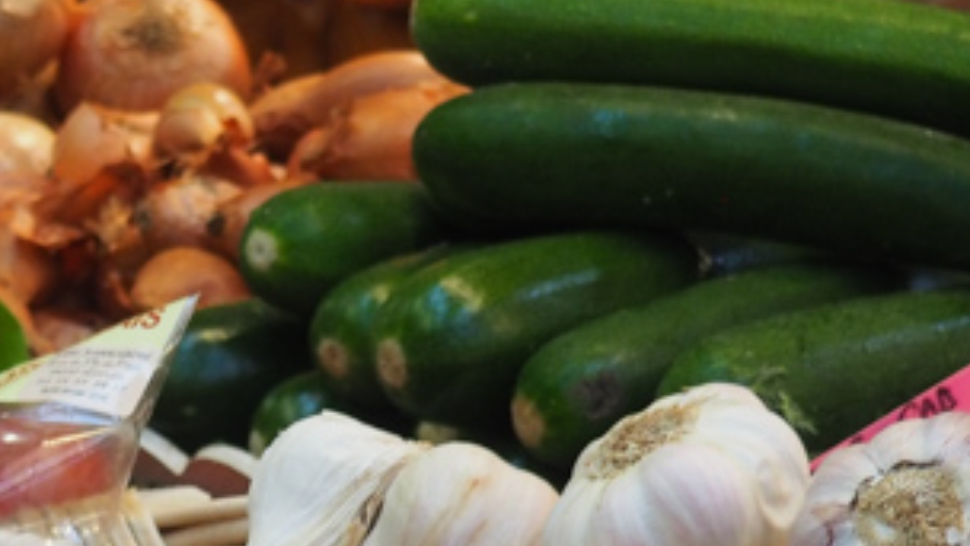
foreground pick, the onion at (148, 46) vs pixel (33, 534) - Pixel (33, 534).
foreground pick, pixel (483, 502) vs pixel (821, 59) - Pixel (483, 502).
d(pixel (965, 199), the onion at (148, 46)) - 0.392 m.
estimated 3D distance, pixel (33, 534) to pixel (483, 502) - 0.121 m.
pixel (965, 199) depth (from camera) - 0.980 m.
